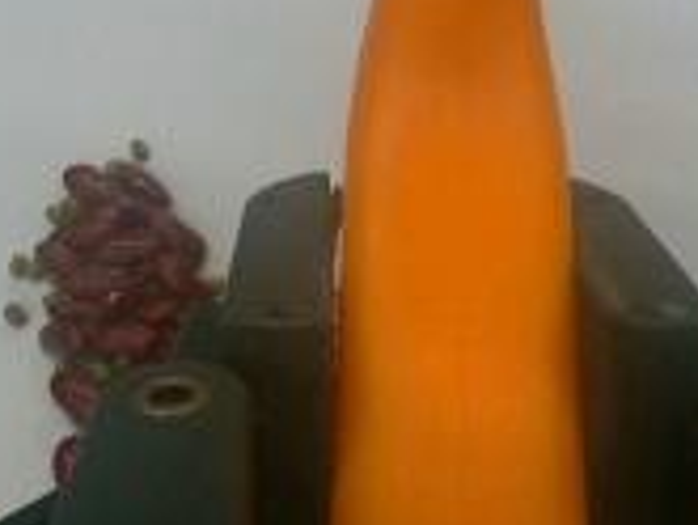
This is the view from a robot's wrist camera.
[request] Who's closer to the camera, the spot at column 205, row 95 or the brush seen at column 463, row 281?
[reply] The brush seen at column 463, row 281 is closer.
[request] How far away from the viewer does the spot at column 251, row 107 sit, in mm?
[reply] Approximately 228 millimeters.
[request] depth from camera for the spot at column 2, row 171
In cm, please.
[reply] Maybe 22.7 centimeters.
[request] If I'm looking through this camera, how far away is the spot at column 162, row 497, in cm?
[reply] The depth is 6.1 centimeters.
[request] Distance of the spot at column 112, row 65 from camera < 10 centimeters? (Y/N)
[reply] N.
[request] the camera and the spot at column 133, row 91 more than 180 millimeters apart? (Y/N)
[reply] Y.
